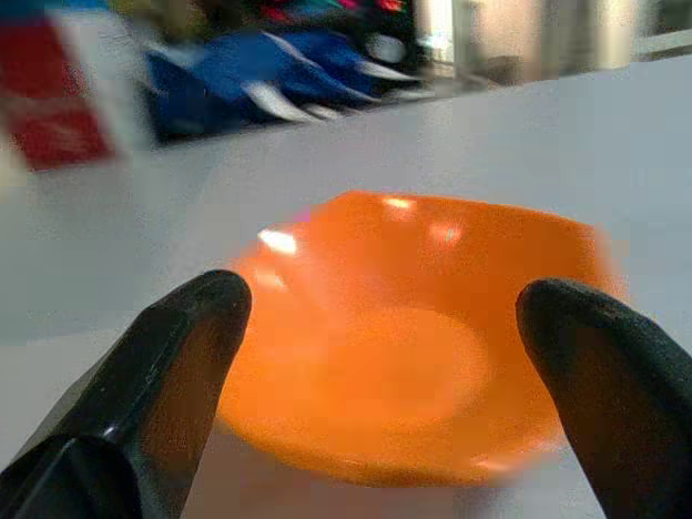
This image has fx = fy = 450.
1. Which is closest to the camera between the bowl seen at 414,336 and the point at 358,410?
The point at 358,410 is in front.
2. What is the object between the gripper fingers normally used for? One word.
Serving
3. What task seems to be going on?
A gripper seems to be reaching for or handling an orange bowl on a pale surface.
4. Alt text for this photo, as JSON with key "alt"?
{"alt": "An orange bowl on a pale surface between two dark gripper fingers, with a blurry background."}
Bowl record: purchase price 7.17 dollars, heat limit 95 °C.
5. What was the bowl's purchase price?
The bowl's purchase price was 7.17 dollars.
